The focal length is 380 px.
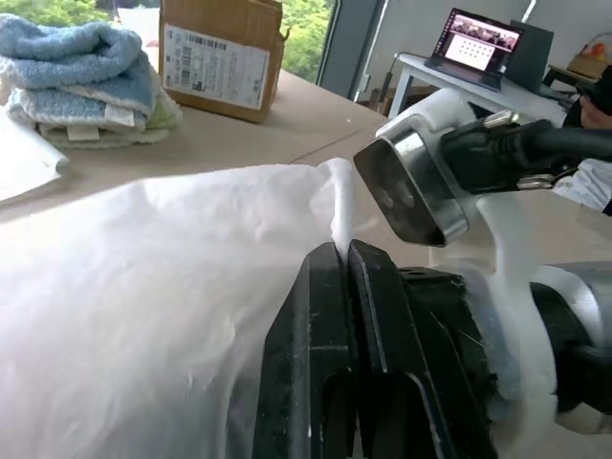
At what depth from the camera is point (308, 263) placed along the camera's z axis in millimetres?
82

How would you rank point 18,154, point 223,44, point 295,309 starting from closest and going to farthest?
1. point 295,309
2. point 18,154
3. point 223,44

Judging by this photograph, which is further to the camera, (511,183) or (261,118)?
(261,118)

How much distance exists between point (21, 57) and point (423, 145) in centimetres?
36.0

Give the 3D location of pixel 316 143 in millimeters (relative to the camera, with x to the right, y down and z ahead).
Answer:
(15, -108, 465)

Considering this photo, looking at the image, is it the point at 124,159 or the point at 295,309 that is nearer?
the point at 295,309

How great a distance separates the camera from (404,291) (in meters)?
0.072

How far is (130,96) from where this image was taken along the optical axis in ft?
1.106

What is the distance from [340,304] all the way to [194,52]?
43.4 centimetres

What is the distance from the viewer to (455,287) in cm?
11.1

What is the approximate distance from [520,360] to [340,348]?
2.77 inches

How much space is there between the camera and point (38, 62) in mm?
312

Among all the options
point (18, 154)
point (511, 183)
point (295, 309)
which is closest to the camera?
point (295, 309)

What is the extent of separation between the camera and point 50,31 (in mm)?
324

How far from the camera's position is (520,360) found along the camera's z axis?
102 mm

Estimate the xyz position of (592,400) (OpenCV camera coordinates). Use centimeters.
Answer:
(8.3, 4.9, 10.7)

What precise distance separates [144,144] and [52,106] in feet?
0.268

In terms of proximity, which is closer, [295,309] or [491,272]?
[295,309]

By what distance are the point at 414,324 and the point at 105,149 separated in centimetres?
36.4

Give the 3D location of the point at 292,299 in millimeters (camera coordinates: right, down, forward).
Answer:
(-2, 13, 74)

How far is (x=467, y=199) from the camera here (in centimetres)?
10.9

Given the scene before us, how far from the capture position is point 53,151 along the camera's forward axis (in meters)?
0.307

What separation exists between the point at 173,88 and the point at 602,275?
45.1 cm
